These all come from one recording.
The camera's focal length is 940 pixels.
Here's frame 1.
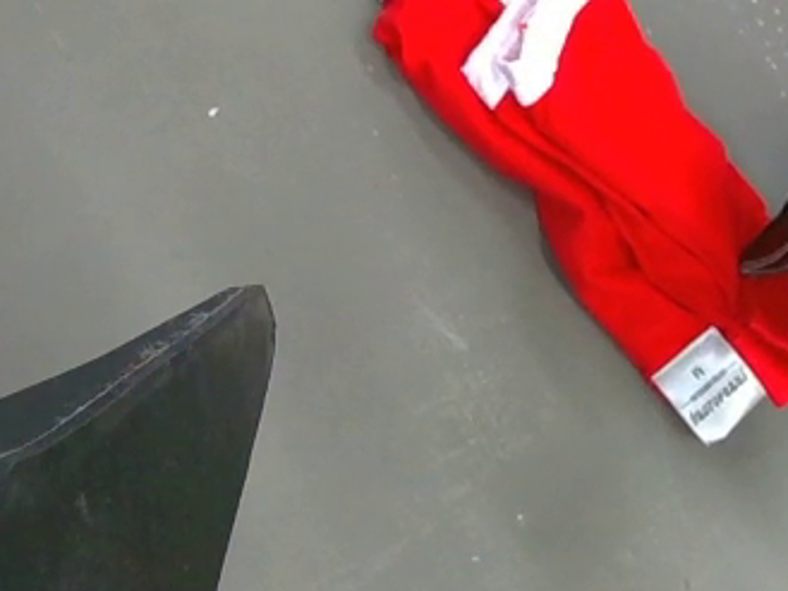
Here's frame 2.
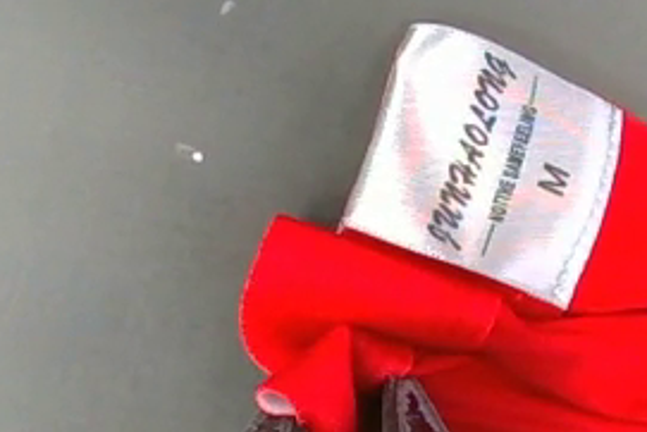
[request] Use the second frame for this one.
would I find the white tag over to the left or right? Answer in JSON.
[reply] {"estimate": "right"}
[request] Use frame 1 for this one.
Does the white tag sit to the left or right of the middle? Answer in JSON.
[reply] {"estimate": "right"}
